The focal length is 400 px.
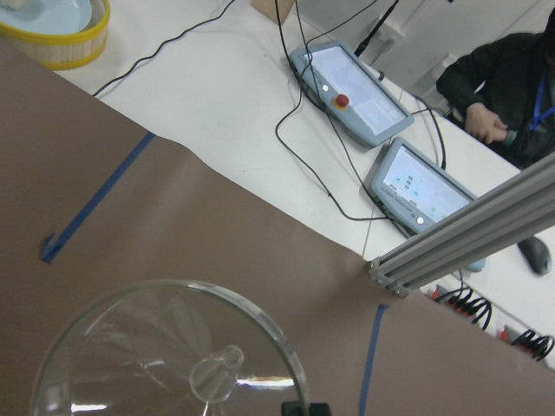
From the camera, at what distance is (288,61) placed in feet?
3.101

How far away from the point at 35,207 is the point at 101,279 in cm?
10.8

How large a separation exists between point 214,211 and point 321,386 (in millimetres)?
254

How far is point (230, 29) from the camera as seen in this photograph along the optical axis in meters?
0.910

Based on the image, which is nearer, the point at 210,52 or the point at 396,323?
the point at 396,323

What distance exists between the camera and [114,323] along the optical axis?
21.8 cm

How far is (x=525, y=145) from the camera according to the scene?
1.352m

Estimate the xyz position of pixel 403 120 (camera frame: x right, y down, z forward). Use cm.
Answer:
(30.5, -21.7, 97.4)

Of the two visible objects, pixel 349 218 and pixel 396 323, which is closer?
pixel 396 323

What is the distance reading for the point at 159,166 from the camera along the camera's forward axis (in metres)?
0.530

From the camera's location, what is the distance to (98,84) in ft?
2.232

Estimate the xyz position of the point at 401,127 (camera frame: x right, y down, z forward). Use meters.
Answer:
(0.295, -0.194, 0.954)

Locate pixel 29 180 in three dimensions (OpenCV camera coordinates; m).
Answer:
(-0.277, -0.032, 0.449)

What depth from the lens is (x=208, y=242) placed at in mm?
509

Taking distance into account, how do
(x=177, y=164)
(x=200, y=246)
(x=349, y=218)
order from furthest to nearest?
1. (x=349, y=218)
2. (x=177, y=164)
3. (x=200, y=246)

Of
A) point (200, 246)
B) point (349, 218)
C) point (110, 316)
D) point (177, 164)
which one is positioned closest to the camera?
point (110, 316)

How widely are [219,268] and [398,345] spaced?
27.3cm

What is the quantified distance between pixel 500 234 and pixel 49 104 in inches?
22.11

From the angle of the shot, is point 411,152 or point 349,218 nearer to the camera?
point 349,218

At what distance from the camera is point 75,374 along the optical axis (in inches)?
7.99

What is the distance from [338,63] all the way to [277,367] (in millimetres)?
900

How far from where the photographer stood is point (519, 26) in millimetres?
1941

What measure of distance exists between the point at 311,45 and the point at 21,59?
0.685 meters
